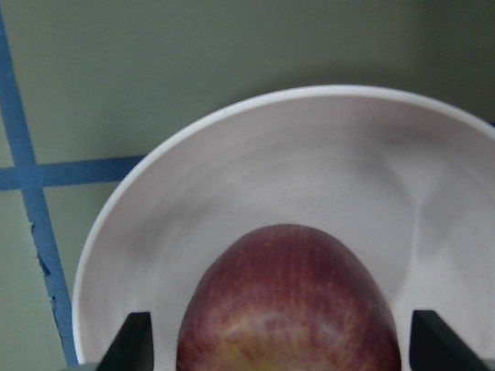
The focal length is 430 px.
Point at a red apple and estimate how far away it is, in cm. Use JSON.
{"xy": [289, 355], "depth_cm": 12.0}
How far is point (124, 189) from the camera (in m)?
0.159
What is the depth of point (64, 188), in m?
0.188
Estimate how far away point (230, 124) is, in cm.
15.1
